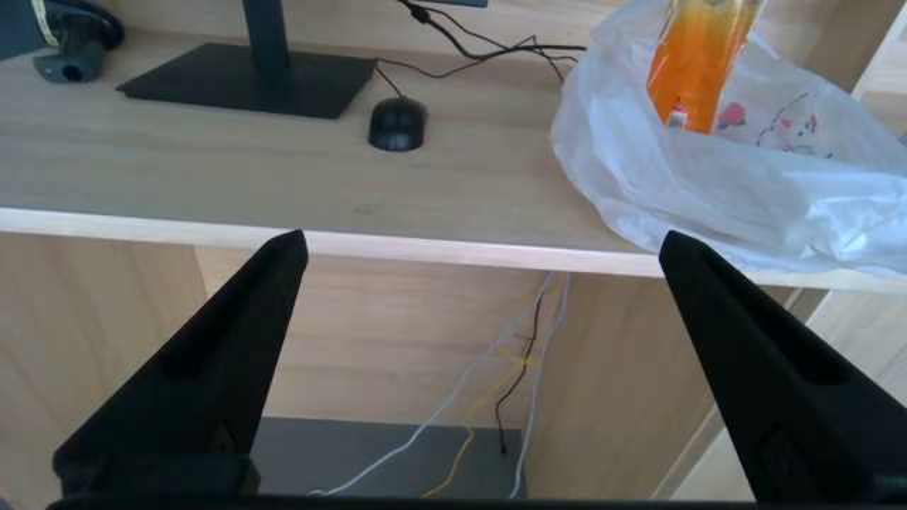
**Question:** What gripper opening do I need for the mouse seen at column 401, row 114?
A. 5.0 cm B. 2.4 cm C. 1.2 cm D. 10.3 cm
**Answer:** A.

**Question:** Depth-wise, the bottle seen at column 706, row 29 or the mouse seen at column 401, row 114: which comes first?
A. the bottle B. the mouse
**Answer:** A.

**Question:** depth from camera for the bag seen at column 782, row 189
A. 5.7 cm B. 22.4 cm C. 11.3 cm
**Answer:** B.

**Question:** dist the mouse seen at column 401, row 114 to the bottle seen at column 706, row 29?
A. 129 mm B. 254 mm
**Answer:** B.

